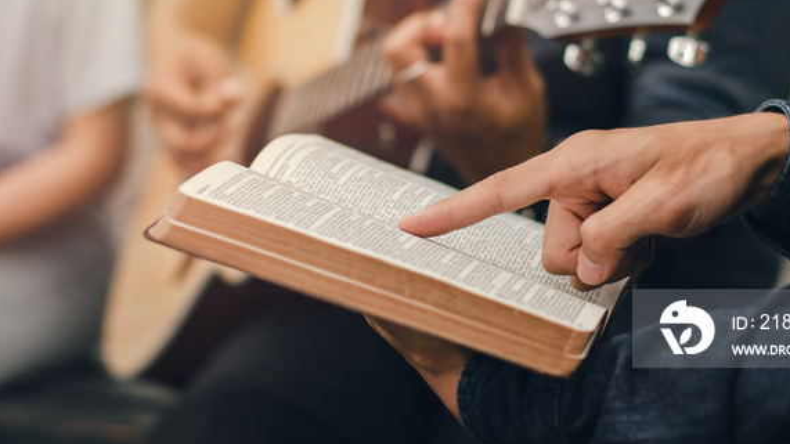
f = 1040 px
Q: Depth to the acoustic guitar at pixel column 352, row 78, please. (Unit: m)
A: 1.008 metres.
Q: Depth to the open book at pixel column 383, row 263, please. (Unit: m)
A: 0.554 metres.
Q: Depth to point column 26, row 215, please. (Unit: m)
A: 1.215 metres.
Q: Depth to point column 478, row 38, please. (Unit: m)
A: 0.900 metres.
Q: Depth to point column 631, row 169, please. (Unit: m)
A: 0.586 metres.
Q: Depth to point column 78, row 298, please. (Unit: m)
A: 1.248 metres.
